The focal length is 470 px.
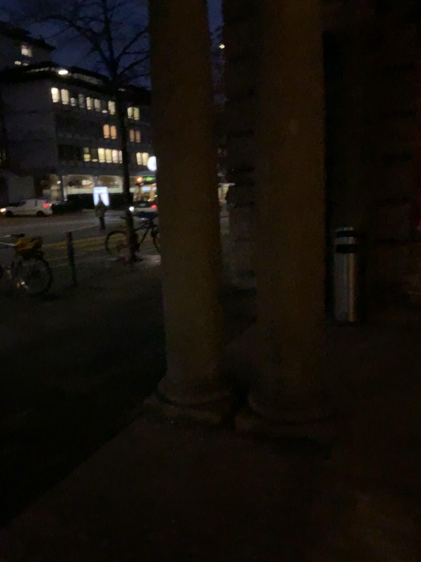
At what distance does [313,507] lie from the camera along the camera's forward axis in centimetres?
218

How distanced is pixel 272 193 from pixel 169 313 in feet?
3.44

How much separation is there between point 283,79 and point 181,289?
1.38 metres

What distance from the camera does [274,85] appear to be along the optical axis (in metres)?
2.59

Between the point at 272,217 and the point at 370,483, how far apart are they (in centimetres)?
149

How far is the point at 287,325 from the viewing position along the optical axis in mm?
2746

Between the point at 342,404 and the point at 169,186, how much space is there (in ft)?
6.05

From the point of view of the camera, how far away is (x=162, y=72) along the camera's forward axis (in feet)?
9.26

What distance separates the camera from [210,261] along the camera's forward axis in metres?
2.95

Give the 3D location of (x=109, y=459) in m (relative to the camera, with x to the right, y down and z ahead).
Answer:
(-0.57, 1.05, 2.68)

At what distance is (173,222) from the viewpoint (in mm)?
2982

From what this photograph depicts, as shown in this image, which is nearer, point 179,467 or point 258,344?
point 179,467

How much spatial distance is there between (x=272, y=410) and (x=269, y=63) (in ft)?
6.67

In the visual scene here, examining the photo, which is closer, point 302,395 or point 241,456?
point 241,456

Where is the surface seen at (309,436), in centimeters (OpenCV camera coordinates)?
(58, 94, 272)

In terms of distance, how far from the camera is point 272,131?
2.63 metres

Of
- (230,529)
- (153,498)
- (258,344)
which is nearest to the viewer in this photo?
(230,529)

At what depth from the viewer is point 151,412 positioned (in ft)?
10.3

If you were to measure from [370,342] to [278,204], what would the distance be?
2159mm

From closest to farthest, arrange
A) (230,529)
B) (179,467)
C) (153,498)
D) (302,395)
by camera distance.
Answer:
(230,529)
(153,498)
(179,467)
(302,395)

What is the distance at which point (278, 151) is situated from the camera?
8.61 ft

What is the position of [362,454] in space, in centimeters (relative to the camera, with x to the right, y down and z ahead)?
(84, 98, 257)
